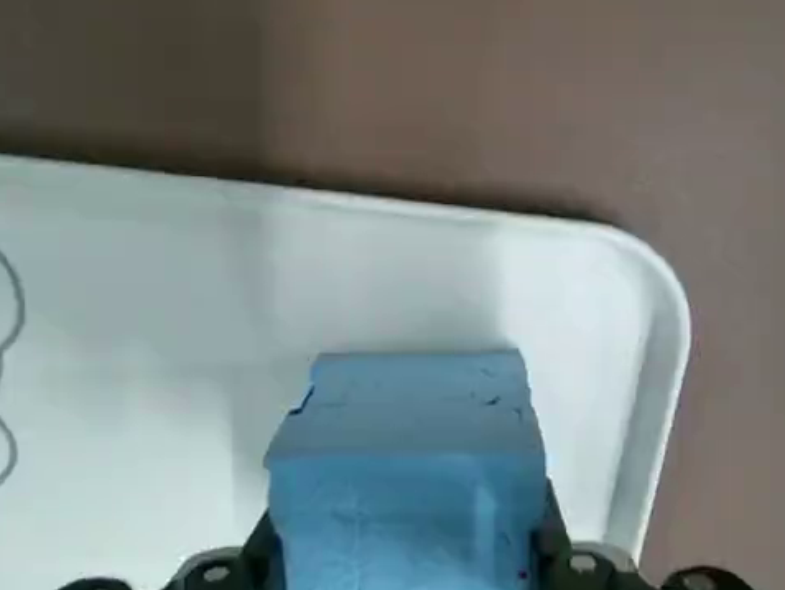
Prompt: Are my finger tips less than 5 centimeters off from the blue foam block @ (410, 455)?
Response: yes

